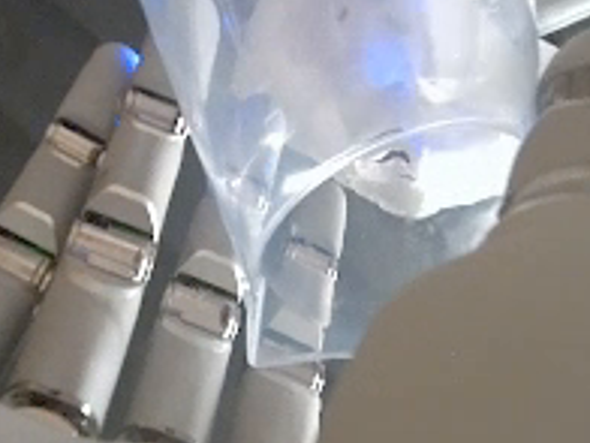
The distance between the camera and the spot at (55, 266) comes out to 4.2 inches.
The nearer to the camera, of the spot at (73, 16) and the spot at (109, 275), is the spot at (109, 275).
The distance between the lens and the spot at (64, 308) is 4.0 inches.
